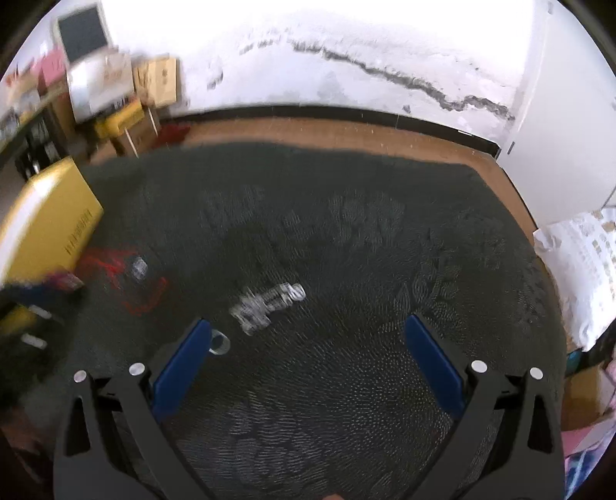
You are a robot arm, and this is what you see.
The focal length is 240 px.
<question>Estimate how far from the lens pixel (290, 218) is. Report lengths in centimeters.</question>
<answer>approx. 25.1 cm</answer>
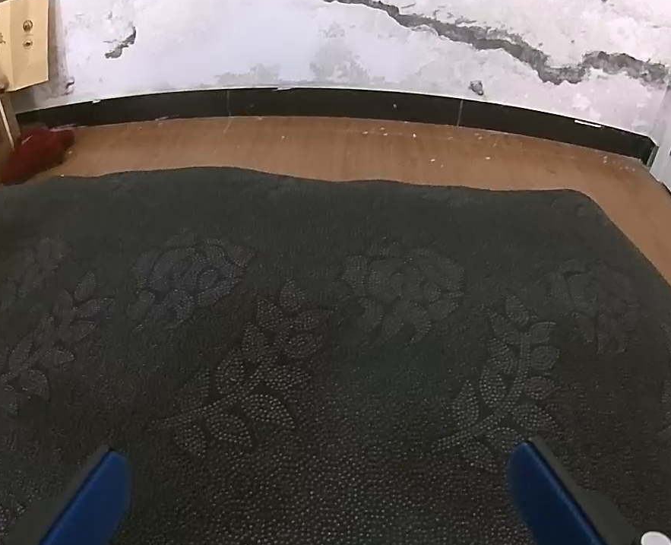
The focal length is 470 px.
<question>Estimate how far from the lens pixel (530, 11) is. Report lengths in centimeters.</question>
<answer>approx. 125.3 cm</answer>
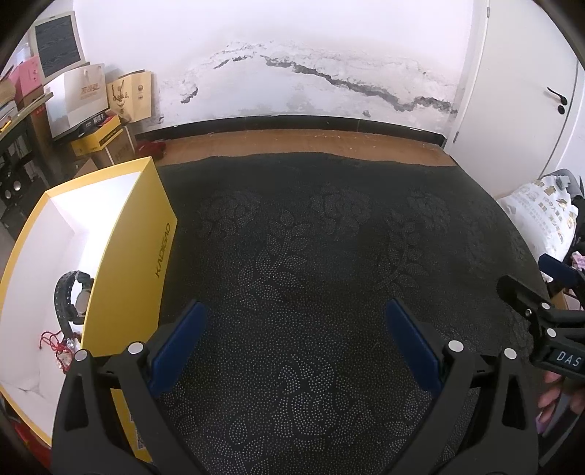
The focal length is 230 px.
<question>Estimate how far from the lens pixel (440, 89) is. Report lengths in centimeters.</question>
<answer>approx. 114.8 cm</answer>
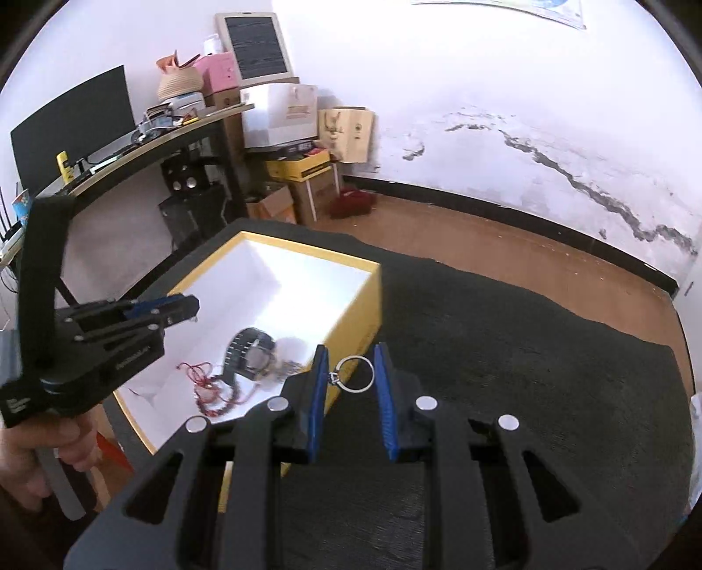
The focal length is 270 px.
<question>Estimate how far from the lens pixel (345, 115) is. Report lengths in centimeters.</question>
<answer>approx. 129.0 cm</answer>
